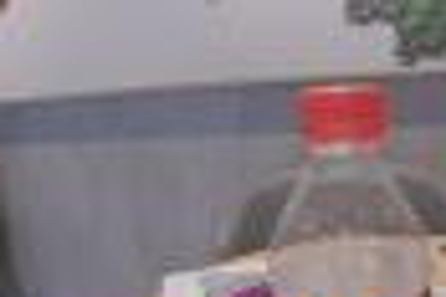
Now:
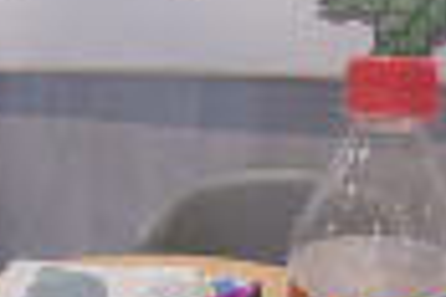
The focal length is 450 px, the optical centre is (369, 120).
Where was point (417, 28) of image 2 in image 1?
[434, 25]
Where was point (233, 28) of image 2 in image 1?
[266, 38]
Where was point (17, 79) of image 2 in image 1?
[39, 108]
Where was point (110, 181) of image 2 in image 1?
[152, 198]
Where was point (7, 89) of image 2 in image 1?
[28, 119]
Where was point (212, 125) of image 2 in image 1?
[253, 131]
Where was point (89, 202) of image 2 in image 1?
[131, 221]
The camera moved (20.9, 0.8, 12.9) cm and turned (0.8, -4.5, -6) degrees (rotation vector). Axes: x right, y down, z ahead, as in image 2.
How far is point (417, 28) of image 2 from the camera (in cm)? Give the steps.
Match in image 1: (434, 25)
Lens distortion: small
Without the rotation = (434, 25) rotated by (-0.8, 4.5, 6) degrees = (480, 39)
Disparity in x = 480 − 417 = 63 px
Pixels from centre = 480 − 369 = 111 px
Depth = (focal length × move right − pixels from centre × move ahead) / disparity = (450 × 20.9 − 111 × 12.9) / 63 = (9405 − 1431.9) / 63 = 7973.1 / 63 = 126.6 cm
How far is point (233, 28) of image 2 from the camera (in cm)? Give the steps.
Match in image 1: (266, 38)
Lens distortion: too large to triangulate
Estimated depth ≈ 122.7 cm
